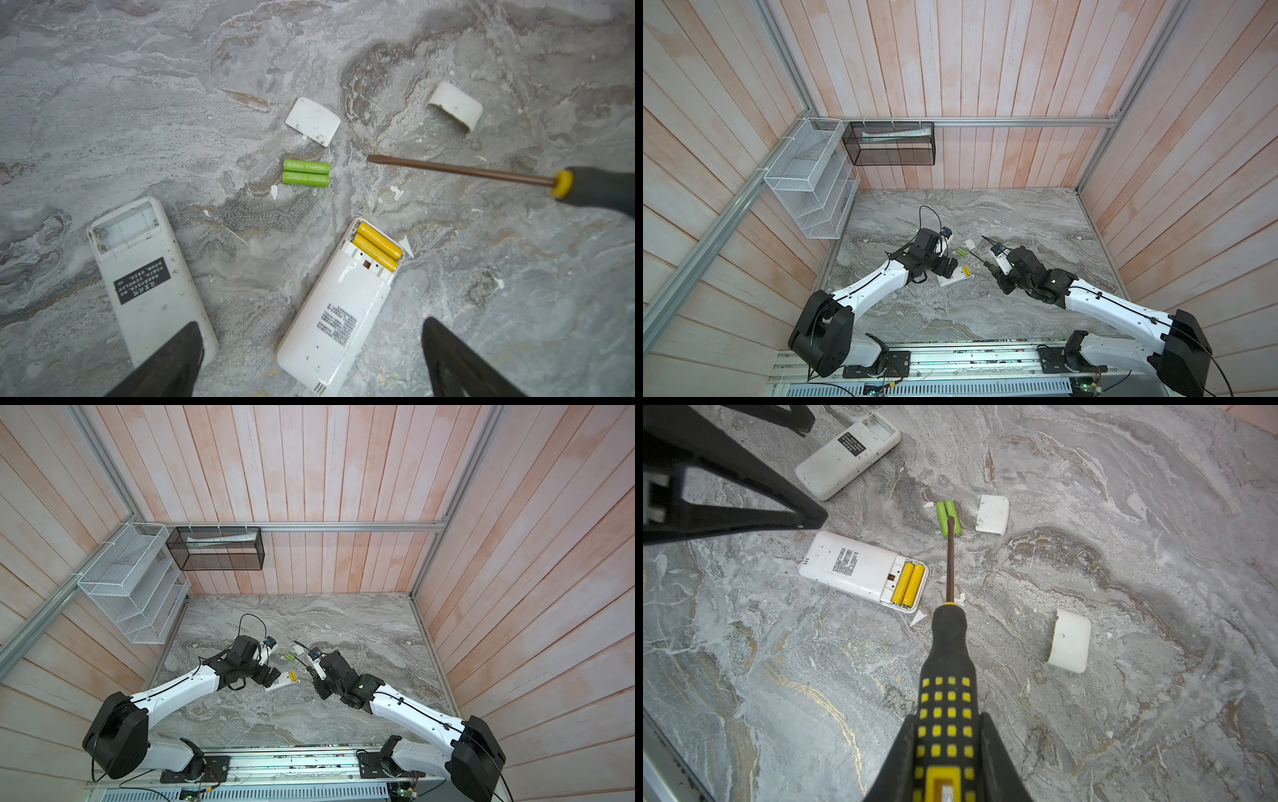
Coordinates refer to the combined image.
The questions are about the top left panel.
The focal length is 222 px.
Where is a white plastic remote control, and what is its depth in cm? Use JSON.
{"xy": [343, 310], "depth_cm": 17.5}
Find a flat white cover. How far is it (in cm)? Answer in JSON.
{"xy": [313, 120], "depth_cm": 22.0}
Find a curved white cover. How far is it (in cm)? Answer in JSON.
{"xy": [453, 104], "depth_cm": 23.1}
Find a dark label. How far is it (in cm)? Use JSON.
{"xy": [147, 275], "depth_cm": 16.8}
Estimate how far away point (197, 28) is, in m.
0.24
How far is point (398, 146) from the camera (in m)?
0.23
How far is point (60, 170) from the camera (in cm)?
19.6
